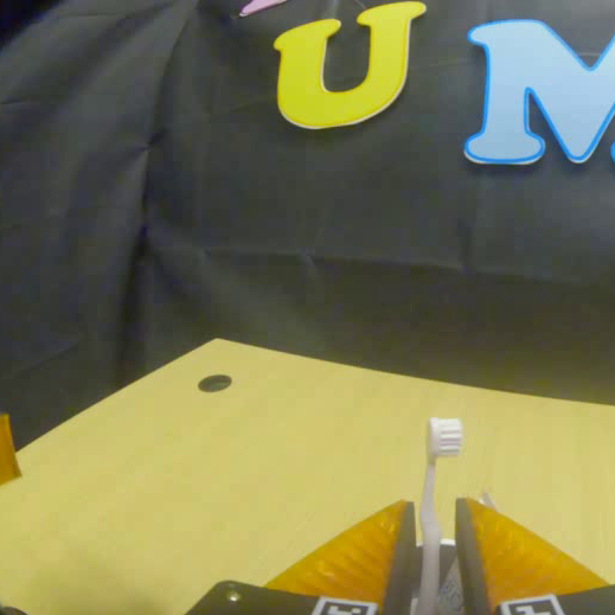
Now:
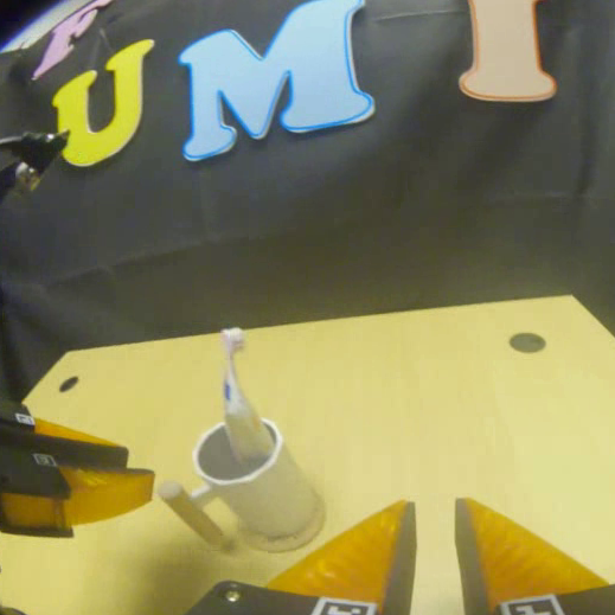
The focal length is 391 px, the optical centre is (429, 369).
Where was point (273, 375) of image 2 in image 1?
[550, 459]
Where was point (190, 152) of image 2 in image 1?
[473, 150]
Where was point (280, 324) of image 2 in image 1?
[527, 388]
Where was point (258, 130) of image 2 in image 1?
[579, 153]
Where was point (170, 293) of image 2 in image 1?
[390, 313]
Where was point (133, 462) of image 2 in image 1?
hidden
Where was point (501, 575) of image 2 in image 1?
on the gripper
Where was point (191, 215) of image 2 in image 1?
[457, 227]
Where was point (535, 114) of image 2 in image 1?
out of view
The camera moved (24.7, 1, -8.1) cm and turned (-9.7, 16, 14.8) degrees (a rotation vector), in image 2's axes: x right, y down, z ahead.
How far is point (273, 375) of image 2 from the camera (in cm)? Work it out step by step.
In image 1: (550, 459)
Lens distortion: too large to triangulate
Depth ≈ 51.4 cm
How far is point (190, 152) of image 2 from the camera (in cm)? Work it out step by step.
In image 1: (473, 150)
Lens distortion: too large to triangulate
Depth ≈ 47.0 cm
